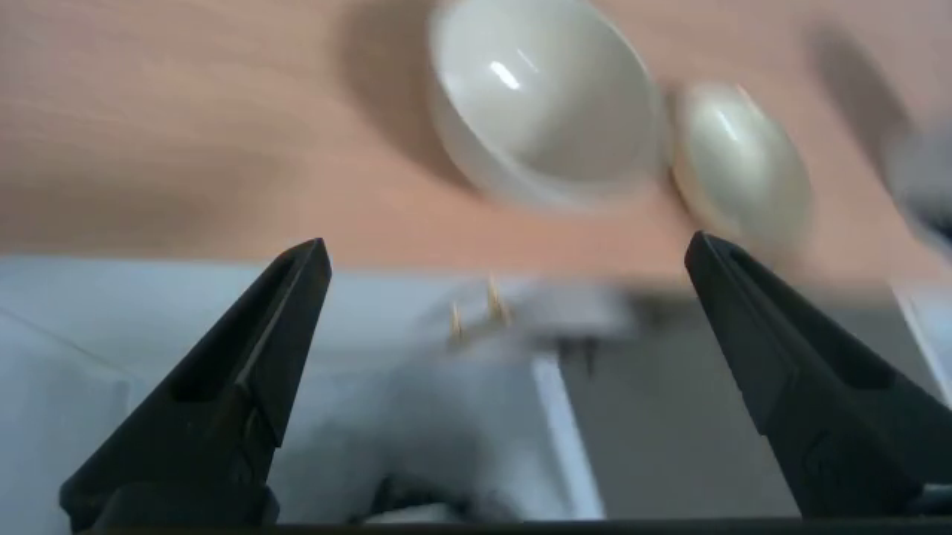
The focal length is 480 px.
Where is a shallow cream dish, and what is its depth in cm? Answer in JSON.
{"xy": [740, 161], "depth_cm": 36.8}
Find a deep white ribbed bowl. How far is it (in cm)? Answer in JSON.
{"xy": [543, 97], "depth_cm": 30.6}
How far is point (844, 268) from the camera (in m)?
0.37
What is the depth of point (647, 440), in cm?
76.1
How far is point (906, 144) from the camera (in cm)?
48.3
